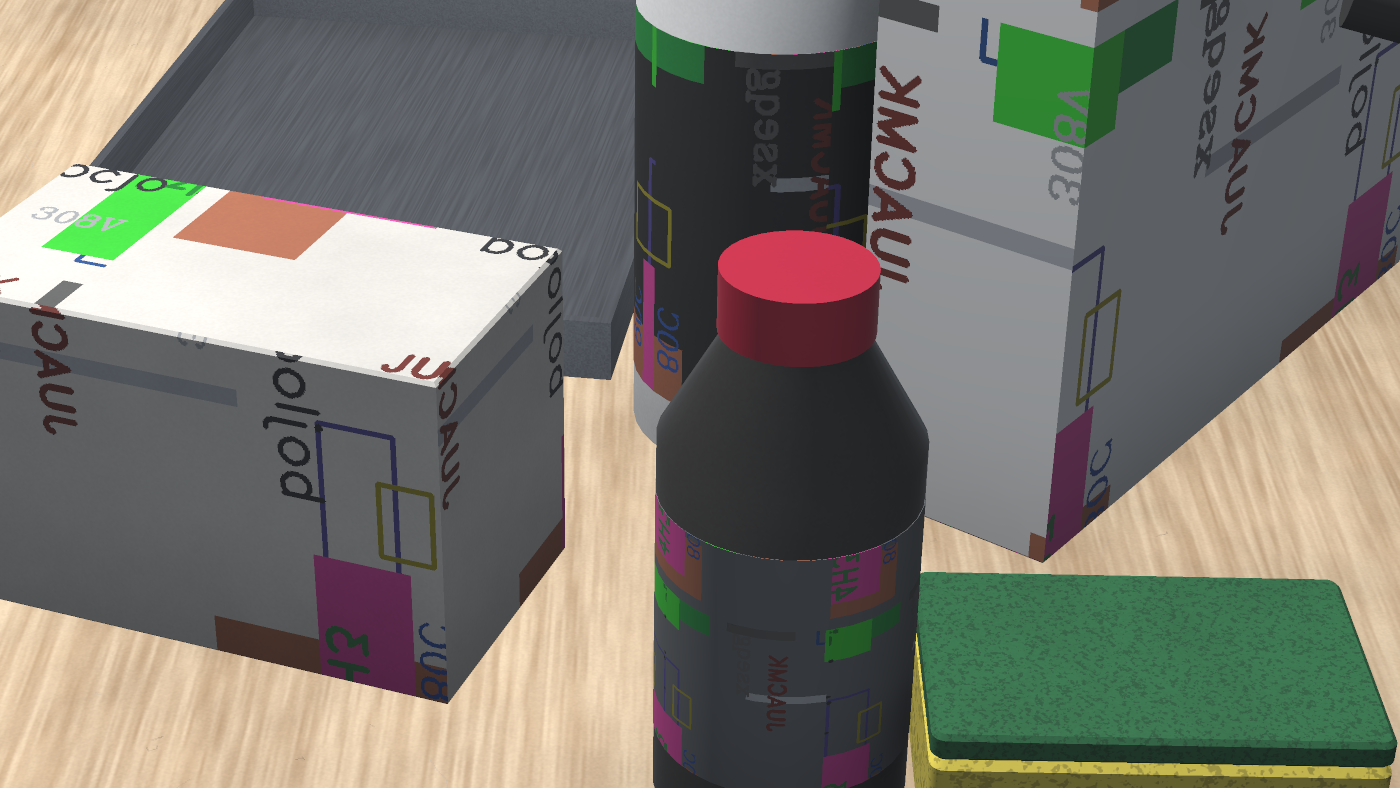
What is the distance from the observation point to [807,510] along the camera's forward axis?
47.1cm

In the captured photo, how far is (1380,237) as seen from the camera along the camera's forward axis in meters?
0.73

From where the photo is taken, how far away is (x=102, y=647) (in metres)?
0.57

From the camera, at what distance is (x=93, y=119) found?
82.0 cm

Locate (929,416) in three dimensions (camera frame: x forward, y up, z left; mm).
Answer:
(608, -5, -54)

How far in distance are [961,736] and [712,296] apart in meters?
0.16

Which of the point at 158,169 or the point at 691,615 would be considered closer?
the point at 691,615

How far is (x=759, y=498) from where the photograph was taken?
18.56 inches

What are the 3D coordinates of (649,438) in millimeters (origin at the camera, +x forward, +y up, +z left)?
(652, -11, 13)

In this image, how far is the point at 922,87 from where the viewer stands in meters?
0.57

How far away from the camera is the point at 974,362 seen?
0.59 metres

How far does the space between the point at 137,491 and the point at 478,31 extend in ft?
1.19

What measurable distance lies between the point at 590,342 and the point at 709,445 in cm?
20.0

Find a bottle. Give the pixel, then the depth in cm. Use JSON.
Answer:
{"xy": [788, 533], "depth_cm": 47.4}

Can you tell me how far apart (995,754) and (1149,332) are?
154mm

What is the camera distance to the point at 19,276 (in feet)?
1.81

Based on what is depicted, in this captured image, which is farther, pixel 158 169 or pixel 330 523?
pixel 158 169

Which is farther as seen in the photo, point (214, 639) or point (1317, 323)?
point (1317, 323)
